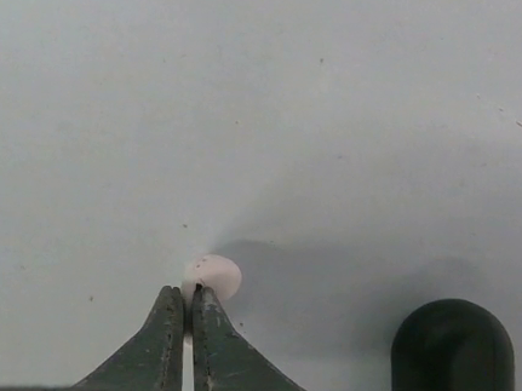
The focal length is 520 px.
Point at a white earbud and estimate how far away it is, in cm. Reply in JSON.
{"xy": [212, 274], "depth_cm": 16.2}
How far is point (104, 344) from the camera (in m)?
0.161
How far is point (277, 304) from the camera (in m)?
0.171
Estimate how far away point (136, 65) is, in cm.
15.9
